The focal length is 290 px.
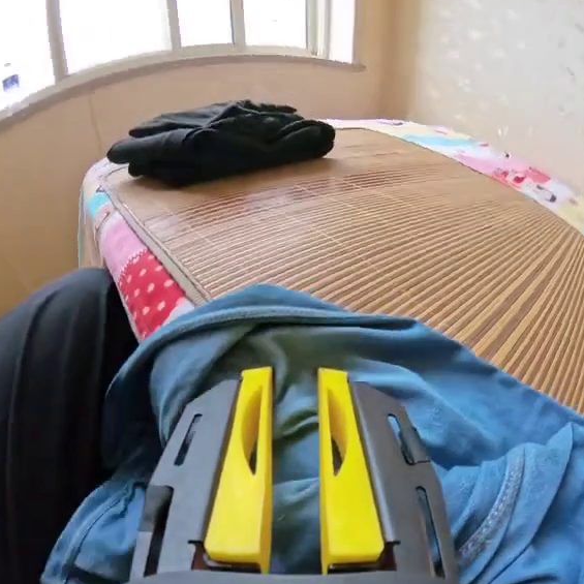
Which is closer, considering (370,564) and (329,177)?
(370,564)

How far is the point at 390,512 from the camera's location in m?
0.05

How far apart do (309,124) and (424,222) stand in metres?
0.25

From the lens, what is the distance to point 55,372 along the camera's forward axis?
17.5 cm

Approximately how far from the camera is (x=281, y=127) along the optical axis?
411mm

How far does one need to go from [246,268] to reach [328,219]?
0.12 metres

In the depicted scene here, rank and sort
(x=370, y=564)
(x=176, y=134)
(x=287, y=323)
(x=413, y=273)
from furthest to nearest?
(x=176, y=134) > (x=413, y=273) > (x=287, y=323) > (x=370, y=564)

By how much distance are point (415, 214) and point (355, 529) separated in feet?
1.11

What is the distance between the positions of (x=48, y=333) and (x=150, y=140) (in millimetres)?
286

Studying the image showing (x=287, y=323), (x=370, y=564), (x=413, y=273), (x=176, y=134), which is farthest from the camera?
(x=176, y=134)

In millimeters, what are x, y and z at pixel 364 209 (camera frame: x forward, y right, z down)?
(325, 79, -96)

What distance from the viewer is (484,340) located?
0.18 metres

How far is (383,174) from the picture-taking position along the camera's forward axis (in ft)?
1.46

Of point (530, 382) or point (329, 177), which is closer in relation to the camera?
point (530, 382)

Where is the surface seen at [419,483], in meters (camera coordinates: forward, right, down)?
(0.060, 0.035, 0.048)

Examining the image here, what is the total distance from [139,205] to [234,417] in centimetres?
33.8

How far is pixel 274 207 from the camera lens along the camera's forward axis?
12.49 inches

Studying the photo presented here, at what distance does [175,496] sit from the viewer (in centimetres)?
5.7

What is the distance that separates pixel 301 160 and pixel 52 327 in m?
0.42

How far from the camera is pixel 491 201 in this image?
43.0 centimetres

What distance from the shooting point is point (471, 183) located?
492mm

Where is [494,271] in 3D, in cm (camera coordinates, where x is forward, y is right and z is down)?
(24.9, 19.5, -3.3)

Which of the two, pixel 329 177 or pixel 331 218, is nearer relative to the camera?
pixel 331 218
